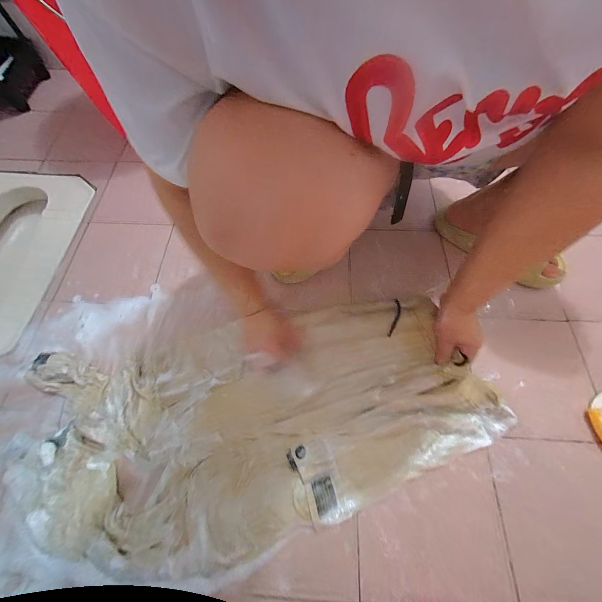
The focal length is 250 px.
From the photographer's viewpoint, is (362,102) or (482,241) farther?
(482,241)

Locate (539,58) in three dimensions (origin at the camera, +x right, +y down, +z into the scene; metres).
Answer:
(0.128, -0.130, 0.135)

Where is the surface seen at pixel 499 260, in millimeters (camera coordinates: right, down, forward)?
(227, -46, 290)

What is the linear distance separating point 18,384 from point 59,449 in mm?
161

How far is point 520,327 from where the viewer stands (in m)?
0.475

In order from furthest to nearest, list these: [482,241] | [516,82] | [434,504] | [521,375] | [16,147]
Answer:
1. [16,147]
2. [521,375]
3. [434,504]
4. [482,241]
5. [516,82]

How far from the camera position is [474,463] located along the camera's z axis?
1.265 feet

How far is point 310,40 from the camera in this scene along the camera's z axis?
0.137m

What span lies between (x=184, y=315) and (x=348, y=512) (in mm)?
425

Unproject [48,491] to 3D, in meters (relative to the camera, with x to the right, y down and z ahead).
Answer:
(-0.366, 0.276, 0.368)

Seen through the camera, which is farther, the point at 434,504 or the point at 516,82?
the point at 434,504

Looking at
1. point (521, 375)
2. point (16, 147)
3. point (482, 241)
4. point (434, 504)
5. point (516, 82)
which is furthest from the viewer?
point (16, 147)

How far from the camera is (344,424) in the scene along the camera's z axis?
0.404 meters

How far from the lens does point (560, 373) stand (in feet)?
1.419

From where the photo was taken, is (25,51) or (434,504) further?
(25,51)

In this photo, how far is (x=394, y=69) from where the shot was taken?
0.470ft

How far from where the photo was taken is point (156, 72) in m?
0.174

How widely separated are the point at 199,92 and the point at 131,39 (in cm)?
4.4

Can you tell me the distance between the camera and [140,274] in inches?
21.30

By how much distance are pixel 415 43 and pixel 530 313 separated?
0.541 m

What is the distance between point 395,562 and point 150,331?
0.529m

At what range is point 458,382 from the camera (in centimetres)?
40.0

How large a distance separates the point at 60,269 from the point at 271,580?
669 millimetres
